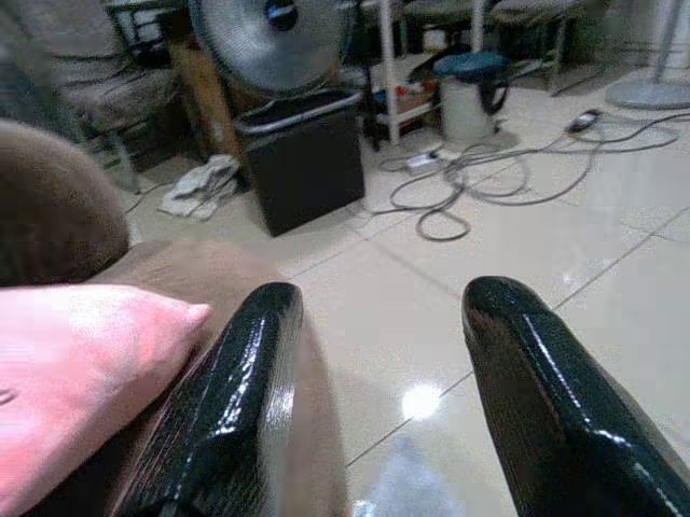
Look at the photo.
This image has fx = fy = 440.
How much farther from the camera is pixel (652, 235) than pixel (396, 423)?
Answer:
Approximately 298 mm
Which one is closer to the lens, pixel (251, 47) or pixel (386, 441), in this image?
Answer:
Pixel (386, 441)
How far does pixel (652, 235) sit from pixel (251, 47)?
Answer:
Approximately 1146 mm
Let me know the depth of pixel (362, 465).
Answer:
Approximately 760 mm
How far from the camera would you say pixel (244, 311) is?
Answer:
Approximately 81 mm
